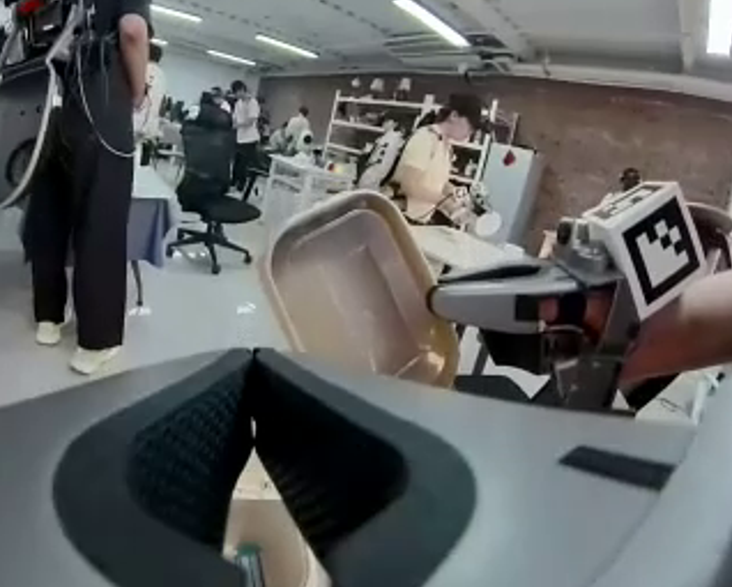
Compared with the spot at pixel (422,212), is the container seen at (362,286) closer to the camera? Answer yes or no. yes
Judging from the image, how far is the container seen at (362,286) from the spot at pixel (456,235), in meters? Close to 1.64 metres.
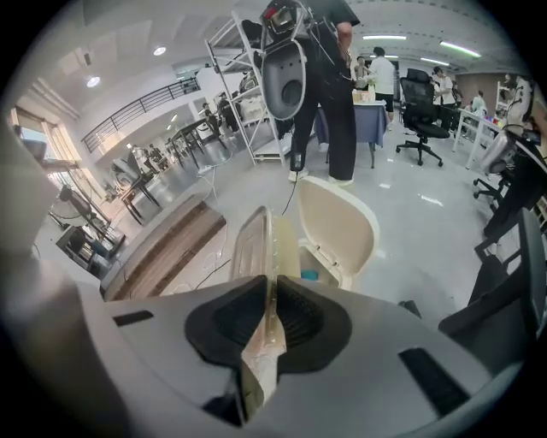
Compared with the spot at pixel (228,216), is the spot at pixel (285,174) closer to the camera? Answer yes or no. no
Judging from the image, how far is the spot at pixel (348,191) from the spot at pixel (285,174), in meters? Close to 0.77 metres.
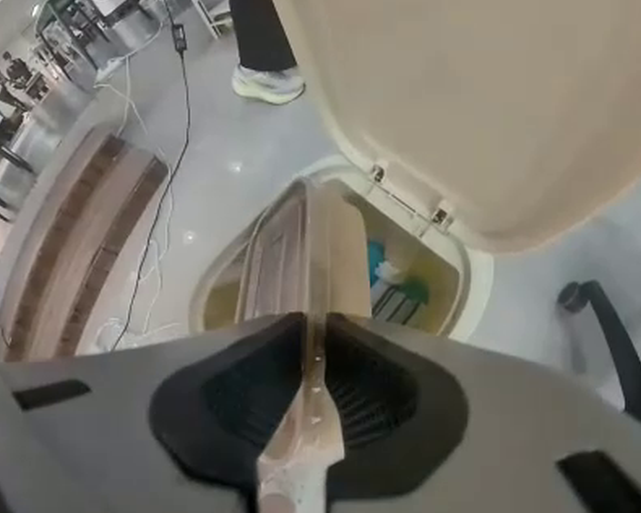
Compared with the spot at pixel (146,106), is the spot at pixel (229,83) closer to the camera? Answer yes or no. yes
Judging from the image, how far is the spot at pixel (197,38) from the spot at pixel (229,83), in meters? Close to 0.78 metres.
